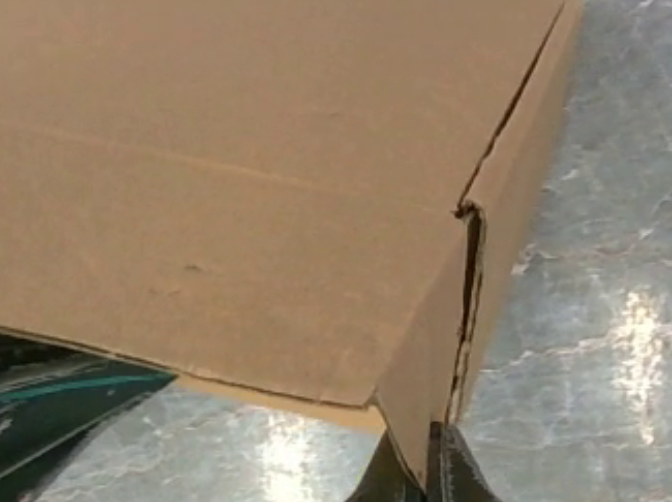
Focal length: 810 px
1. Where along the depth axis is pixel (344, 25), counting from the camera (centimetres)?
25.9
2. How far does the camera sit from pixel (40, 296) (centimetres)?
13.0
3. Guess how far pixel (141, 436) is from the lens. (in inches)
14.9
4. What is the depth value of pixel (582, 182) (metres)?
0.325
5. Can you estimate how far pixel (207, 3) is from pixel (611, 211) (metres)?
0.171
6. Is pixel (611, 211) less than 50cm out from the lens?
Yes
